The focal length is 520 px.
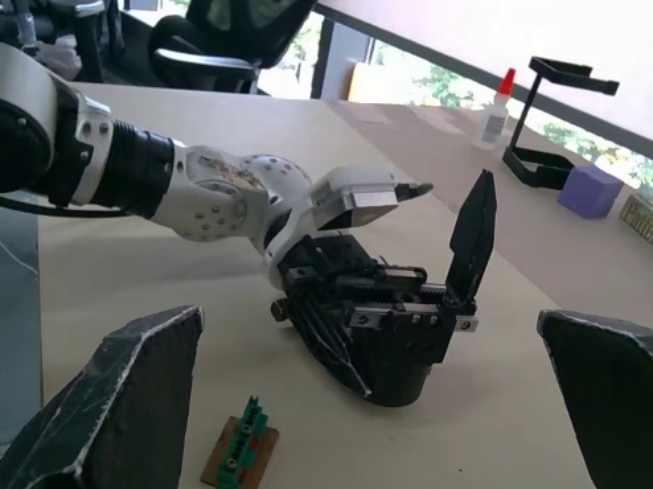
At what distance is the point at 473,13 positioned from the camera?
1.152 meters

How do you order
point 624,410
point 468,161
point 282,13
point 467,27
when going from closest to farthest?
point 624,410, point 468,161, point 467,27, point 282,13

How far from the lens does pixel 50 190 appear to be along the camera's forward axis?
12.02 inches

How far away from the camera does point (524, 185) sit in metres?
0.687

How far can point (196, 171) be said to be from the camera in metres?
0.338

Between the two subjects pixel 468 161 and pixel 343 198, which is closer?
pixel 343 198

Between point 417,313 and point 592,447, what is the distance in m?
0.191

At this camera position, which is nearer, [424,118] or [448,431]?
[448,431]

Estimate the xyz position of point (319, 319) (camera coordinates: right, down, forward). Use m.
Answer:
(-0.004, 0.045, 0.306)

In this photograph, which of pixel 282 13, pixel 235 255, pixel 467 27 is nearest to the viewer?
pixel 235 255

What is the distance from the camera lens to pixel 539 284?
0.462 meters

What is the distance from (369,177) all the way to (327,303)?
7.7 centimetres

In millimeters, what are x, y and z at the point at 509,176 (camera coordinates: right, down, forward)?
(252, -93, 707)

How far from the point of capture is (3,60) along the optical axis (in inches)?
10.66

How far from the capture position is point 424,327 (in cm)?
27.6

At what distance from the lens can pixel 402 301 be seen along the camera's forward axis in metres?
0.284

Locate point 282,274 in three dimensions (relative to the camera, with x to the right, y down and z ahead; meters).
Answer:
(-0.028, 0.020, 0.332)

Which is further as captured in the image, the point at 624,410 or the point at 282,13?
the point at 282,13

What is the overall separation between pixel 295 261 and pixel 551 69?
0.518 meters

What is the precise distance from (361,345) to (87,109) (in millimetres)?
208

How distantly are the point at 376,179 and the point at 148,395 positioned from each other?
241 millimetres

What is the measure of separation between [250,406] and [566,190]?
535 mm

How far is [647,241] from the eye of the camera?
0.607 m
